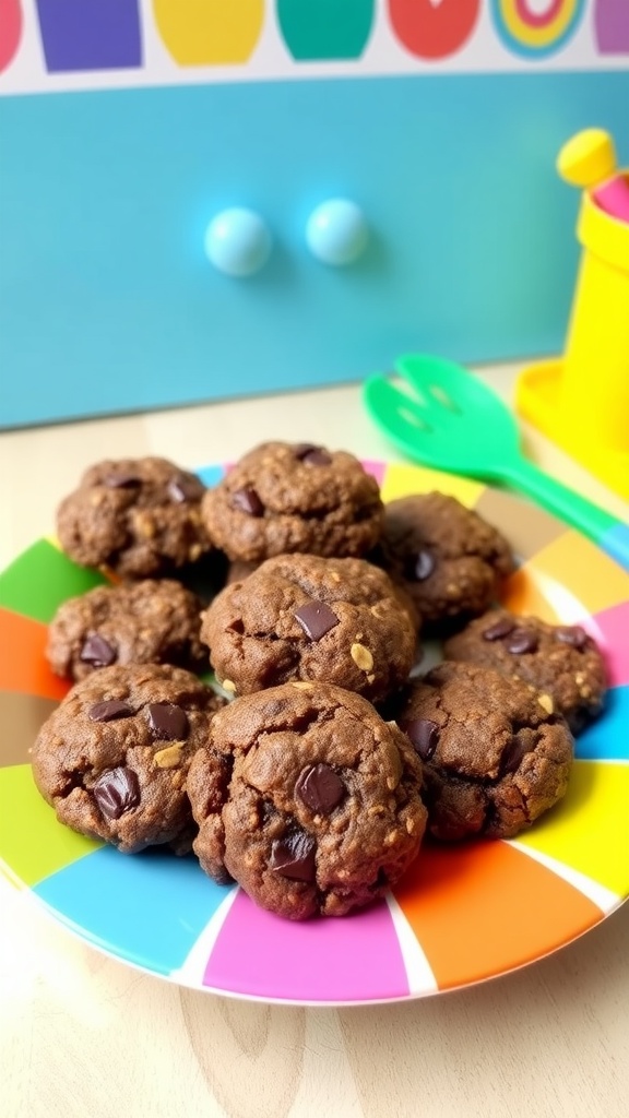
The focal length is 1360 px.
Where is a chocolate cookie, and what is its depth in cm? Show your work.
Pixel: (307, 799)
Opposite edges: (211, 730), (403, 871)
Apparent size = sqrt((403 - 211)**2 + (871 - 730)**2) = 238 px
Real size ~ 5.9 cm
Distance = focal length * real size / apparent size = 1360 * 5.9 / 238 = 33.7 cm
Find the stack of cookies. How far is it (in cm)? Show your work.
Pixel: (301, 676)
Opposite edges: (50, 626), (574, 729)
Apparent size = sqrt((574 - 50)**2 + (729 - 626)**2) = 534 px
Real size ~ 14.7 cm
Distance = focal length * real size / apparent size = 1360 * 14.7 / 534 = 37.4 cm
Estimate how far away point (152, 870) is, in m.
0.350
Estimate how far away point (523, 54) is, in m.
0.529
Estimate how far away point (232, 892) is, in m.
0.346
